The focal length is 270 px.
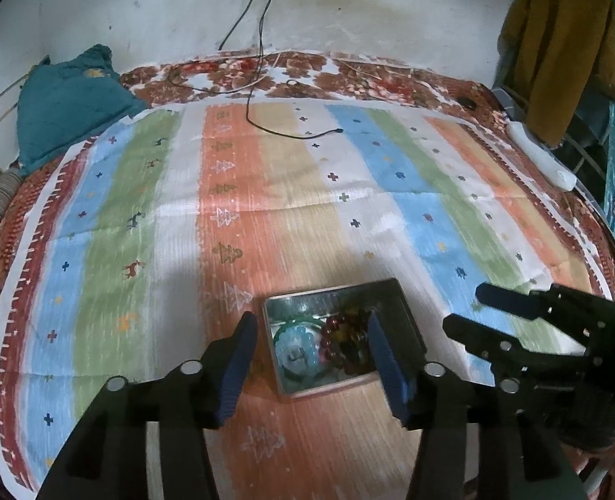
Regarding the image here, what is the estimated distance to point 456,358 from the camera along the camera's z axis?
27.6 centimetres

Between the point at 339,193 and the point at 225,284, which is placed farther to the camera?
the point at 339,193

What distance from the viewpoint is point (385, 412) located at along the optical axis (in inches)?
9.24

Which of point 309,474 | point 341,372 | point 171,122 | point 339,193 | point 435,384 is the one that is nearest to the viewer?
point 435,384

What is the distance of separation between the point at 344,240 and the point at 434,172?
31.8 cm

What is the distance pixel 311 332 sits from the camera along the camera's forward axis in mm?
284

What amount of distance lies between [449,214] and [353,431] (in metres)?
0.404

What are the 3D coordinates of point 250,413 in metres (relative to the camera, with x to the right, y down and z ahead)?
(-0.056, 0.158, 0.220)

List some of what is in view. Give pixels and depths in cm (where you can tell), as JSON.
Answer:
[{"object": "metal tin", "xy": [403, 314], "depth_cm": 25.7}, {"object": "teal pillow", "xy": [69, 101]}, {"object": "striped cloth", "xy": [264, 183], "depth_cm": 43.0}, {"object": "black cable", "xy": [247, 118]}]

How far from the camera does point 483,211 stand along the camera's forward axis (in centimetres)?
48.0

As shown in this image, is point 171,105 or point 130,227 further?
point 171,105

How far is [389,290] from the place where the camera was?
0.910ft

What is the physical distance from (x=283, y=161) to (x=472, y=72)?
1.218 m

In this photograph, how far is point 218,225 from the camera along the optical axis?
1.185 ft

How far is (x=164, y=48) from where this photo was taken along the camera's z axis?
669 millimetres

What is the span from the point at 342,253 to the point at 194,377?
305 mm

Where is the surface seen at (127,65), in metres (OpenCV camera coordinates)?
(-0.694, -0.709, 0.663)

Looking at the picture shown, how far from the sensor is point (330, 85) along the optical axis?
75.5cm
